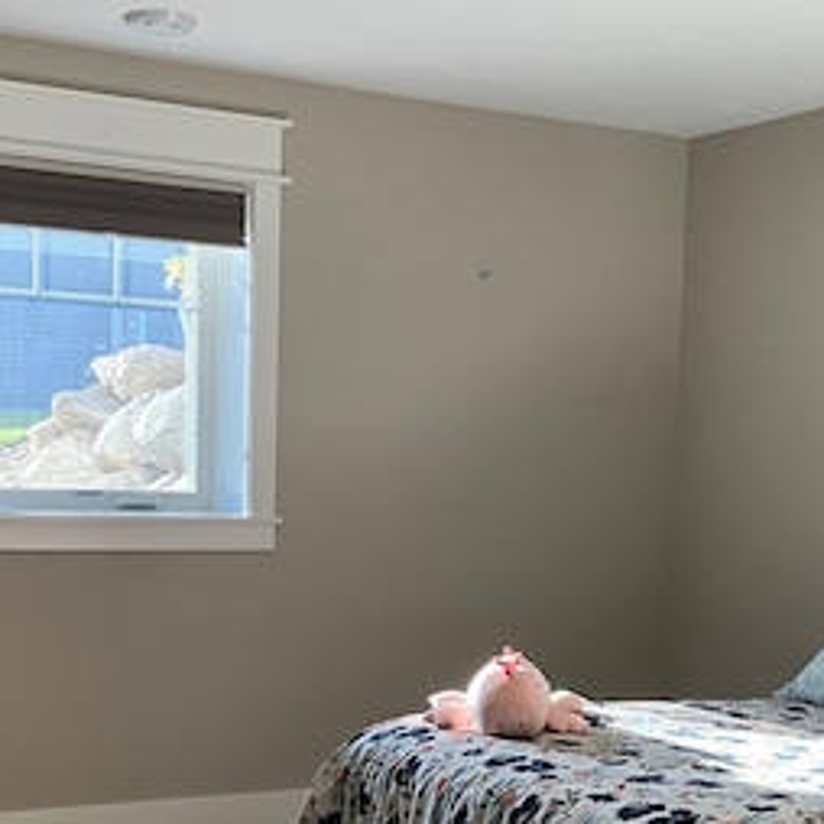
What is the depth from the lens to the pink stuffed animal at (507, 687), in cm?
354.1
